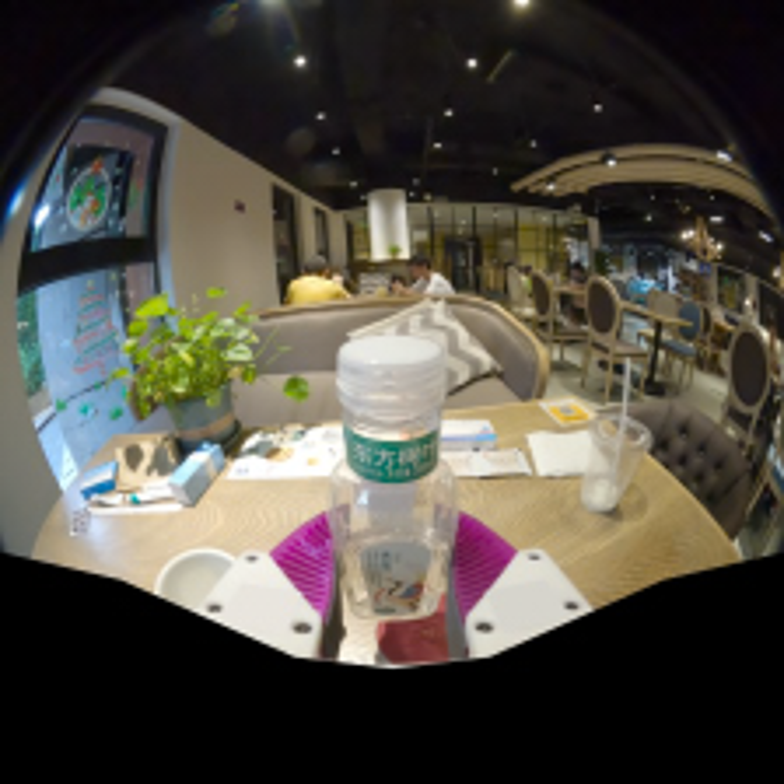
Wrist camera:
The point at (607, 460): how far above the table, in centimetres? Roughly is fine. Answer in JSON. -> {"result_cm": 8}
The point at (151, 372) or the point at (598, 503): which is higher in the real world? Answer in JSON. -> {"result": "point at (151, 372)"}
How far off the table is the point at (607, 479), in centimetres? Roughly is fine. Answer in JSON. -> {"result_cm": 6}
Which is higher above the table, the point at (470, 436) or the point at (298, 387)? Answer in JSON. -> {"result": "point at (298, 387)"}
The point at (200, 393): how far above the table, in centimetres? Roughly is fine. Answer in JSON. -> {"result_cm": 12}
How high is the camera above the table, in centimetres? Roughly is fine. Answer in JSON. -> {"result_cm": 28}
